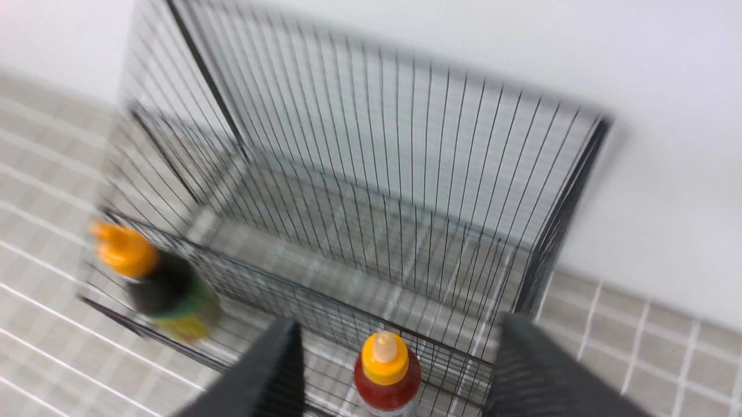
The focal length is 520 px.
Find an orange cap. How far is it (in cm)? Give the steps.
Location: (127, 251)
Edge pixels: (108, 264), (136, 231)
Apparent span = √((136 - 108)² + (264 - 231)²) = 43 px
Physical span ≈ 3.3 cm
Distance = focal length × physical span / apparent span = 520 × 3.3 / 43 = 39.9 cm
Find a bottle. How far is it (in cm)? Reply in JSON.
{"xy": [387, 364], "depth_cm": 36.0}
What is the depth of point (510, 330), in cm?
10.5
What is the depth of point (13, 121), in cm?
73.8
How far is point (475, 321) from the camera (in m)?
0.567
